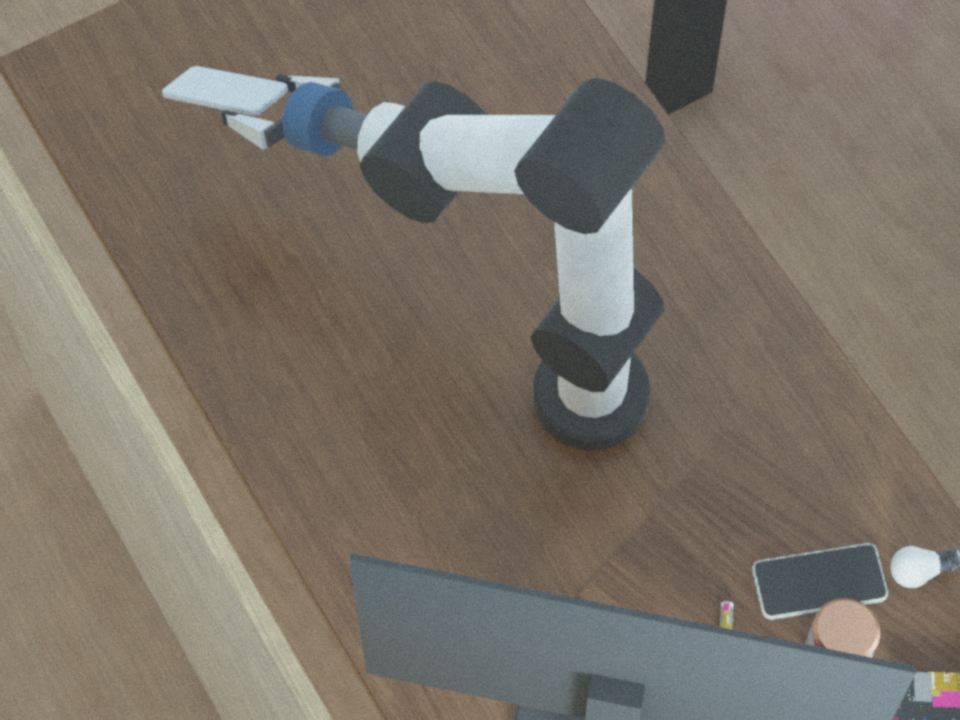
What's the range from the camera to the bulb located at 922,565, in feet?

8.7 feet

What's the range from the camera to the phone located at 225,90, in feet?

9.0 feet

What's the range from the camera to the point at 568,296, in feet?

8.3 feet

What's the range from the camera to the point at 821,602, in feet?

8.8 feet

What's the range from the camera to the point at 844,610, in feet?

8.4 feet

